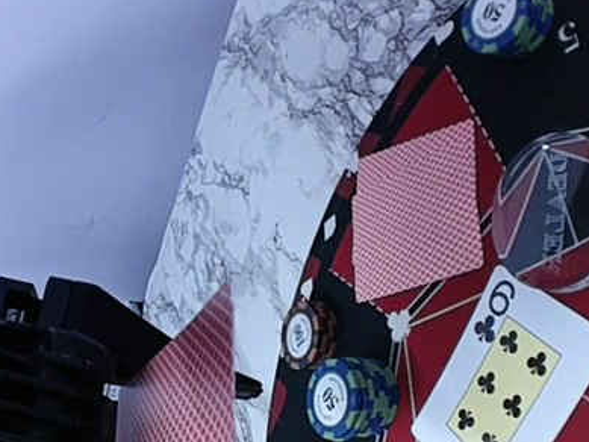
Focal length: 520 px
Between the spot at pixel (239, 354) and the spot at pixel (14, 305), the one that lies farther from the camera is the spot at pixel (239, 354).
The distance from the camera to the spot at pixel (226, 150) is 50 cm.
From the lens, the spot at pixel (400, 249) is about 26 cm away.
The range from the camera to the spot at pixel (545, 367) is 18 cm.
